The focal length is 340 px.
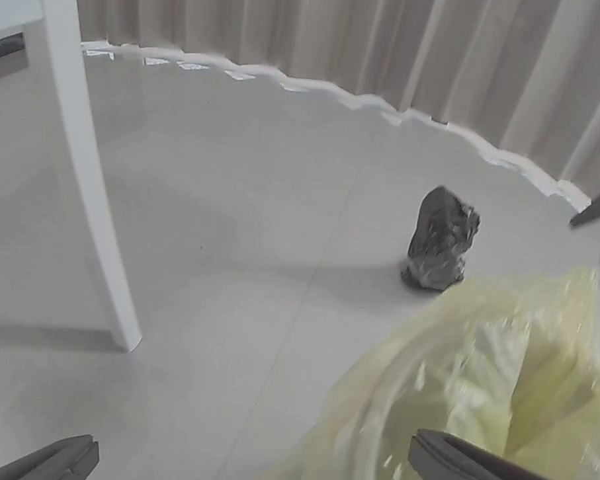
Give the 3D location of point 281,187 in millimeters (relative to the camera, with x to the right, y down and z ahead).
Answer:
(-36, -107, 699)

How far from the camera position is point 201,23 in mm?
1205

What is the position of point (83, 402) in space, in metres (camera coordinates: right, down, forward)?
(-0.236, 0.179, 0.307)

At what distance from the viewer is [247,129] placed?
875 mm

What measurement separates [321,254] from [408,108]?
35.75 inches

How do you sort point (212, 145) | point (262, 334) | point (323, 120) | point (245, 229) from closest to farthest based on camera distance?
point (262, 334) → point (245, 229) → point (212, 145) → point (323, 120)

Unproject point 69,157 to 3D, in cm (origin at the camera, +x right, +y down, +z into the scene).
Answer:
(-15.9, -6.2, 20.6)

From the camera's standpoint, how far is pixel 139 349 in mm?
373

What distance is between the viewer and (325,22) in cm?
110.4

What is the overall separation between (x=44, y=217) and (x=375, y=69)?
3.669ft

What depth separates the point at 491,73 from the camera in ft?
3.540

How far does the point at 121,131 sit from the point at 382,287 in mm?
702

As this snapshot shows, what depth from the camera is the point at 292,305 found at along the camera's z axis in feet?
1.567

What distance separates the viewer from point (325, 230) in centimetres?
62.3

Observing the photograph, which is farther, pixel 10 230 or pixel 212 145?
pixel 212 145

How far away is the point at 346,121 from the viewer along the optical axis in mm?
1059

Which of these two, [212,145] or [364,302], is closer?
[364,302]

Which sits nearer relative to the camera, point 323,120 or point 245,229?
point 245,229

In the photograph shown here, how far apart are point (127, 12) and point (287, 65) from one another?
76.7 centimetres

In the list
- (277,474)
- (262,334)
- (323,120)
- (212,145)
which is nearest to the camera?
(277,474)

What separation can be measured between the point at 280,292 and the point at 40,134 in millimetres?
751

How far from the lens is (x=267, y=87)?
1178 millimetres

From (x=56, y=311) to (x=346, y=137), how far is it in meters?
0.825
